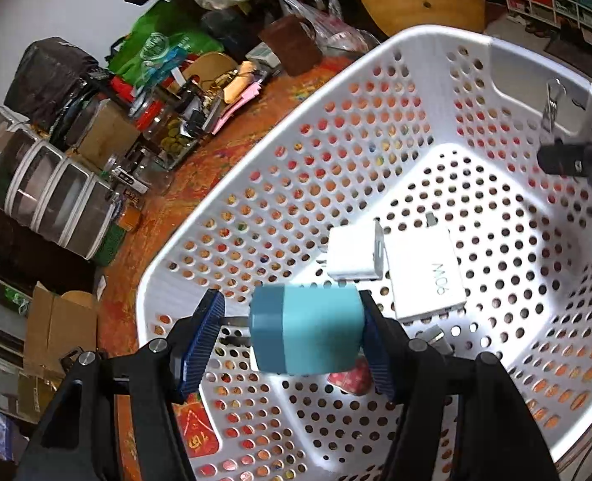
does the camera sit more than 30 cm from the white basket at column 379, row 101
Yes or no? No
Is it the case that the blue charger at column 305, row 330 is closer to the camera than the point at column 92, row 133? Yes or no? Yes
